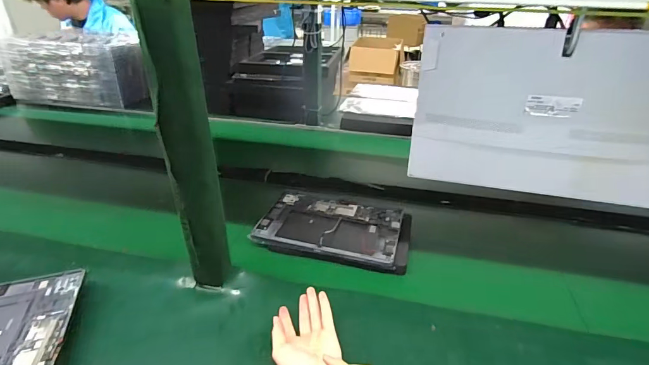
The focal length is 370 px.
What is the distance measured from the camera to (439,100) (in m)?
0.669

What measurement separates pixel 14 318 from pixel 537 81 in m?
0.838

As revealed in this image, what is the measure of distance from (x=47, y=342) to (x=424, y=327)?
484 mm

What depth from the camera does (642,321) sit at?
535mm

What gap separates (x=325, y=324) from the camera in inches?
18.43

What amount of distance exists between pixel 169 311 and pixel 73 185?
1.287 meters

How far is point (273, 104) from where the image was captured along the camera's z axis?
1164 millimetres

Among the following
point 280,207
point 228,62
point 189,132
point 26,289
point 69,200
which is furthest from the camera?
point 69,200

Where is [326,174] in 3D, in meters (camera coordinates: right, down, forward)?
(0.007, -0.027, 1.230)

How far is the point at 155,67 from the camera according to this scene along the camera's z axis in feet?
1.304

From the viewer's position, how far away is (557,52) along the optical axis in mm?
569

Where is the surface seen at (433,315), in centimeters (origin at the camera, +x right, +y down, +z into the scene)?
(15.6, 19.1, 52.5)

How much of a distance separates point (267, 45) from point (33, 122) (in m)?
0.907

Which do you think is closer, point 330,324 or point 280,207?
point 330,324

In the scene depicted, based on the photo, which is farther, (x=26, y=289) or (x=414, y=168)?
(x=414, y=168)

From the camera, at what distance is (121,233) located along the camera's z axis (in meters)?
1.745

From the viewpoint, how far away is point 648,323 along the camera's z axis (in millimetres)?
533

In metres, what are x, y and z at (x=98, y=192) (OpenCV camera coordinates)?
(-1.003, 0.044, 1.629)

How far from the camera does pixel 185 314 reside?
0.516 meters

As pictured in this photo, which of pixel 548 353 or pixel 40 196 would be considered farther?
pixel 40 196

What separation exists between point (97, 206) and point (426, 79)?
5.083ft

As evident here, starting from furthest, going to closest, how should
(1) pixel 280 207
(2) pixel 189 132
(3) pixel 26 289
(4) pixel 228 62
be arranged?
1. (4) pixel 228 62
2. (1) pixel 280 207
3. (3) pixel 26 289
4. (2) pixel 189 132

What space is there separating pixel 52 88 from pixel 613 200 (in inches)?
61.77
